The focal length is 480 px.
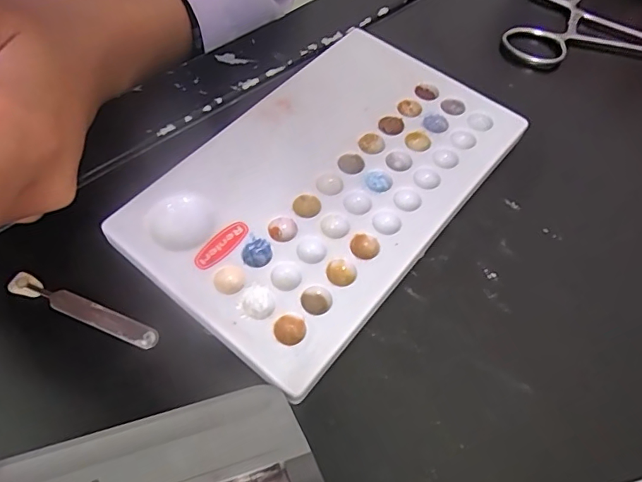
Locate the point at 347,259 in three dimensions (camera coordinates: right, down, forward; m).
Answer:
(0.009, 0.006, 0.171)

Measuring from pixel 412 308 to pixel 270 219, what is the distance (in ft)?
0.198

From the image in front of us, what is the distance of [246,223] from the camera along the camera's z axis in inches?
6.89

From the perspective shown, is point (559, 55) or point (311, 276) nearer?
point (311, 276)

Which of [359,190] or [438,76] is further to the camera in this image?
[438,76]

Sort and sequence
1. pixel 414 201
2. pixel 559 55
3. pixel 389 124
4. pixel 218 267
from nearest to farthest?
pixel 218 267 → pixel 414 201 → pixel 389 124 → pixel 559 55

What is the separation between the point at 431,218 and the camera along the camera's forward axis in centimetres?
18.2

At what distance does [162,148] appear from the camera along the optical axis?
8.06 inches

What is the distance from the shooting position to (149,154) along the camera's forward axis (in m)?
0.204

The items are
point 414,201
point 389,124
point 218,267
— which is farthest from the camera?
point 389,124

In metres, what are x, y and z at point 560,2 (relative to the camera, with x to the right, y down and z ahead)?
(0.131, -0.131, 0.273)

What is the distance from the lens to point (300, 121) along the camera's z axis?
0.667 feet

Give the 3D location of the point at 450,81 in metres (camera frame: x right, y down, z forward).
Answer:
(0.058, -0.071, 0.220)

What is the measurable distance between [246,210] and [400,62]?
10.9 centimetres

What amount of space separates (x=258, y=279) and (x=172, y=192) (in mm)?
50

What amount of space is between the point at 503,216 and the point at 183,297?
0.128 m

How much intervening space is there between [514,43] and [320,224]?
0.502ft

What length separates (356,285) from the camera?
6.52 inches

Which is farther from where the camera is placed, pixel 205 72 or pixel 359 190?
pixel 205 72

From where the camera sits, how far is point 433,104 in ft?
0.700

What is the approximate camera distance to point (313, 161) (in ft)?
0.631

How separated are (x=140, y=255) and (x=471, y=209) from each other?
128 millimetres

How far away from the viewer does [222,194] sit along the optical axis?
18.1cm
